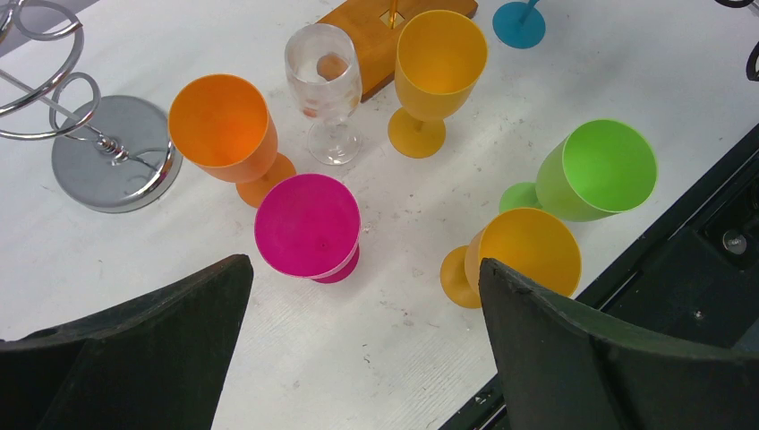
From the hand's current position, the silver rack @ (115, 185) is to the left.
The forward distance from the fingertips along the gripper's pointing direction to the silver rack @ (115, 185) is 9.1 in.
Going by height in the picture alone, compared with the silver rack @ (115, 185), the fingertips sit lower.
